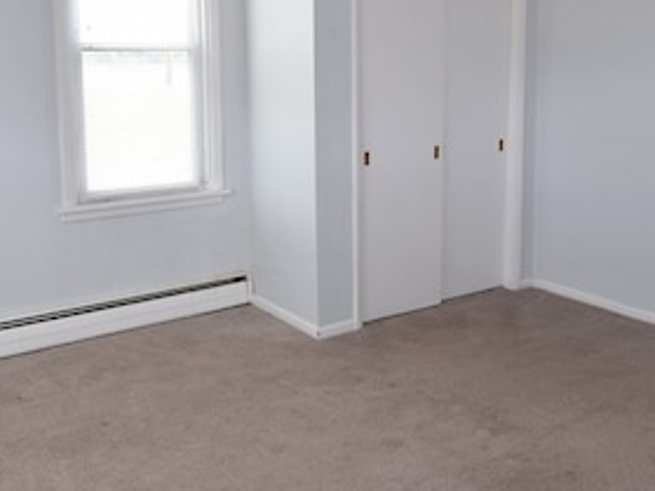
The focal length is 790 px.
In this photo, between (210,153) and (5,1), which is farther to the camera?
(210,153)

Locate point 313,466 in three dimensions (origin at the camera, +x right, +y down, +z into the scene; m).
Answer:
(-0.05, 0.77, 2.90)

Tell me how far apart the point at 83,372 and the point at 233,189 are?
1.27m

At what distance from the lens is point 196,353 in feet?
12.8

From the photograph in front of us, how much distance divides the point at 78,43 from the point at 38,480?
201 cm

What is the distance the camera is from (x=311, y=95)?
3.83 metres

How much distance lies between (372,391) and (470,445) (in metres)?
0.59

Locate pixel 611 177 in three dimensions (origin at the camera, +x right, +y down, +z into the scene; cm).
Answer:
(158, -38, 429)

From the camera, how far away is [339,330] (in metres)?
4.14

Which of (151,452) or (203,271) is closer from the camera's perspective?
(151,452)

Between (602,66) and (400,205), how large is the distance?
1364 millimetres

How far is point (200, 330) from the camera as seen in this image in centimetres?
420

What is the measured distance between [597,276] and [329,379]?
71.6 inches

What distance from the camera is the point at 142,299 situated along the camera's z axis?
4.23m

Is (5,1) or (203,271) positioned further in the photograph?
(203,271)

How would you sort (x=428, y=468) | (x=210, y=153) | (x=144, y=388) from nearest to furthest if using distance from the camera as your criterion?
(x=428, y=468), (x=144, y=388), (x=210, y=153)

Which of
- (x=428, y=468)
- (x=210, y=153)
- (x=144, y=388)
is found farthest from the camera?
(x=210, y=153)

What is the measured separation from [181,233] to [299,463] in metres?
1.76

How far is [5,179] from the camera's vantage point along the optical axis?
374 cm

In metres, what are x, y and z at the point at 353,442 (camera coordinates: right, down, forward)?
(0.10, 0.73, 3.05)

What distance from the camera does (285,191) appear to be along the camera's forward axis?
415 centimetres

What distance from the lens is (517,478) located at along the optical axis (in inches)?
110

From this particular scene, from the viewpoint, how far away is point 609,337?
13.2 ft
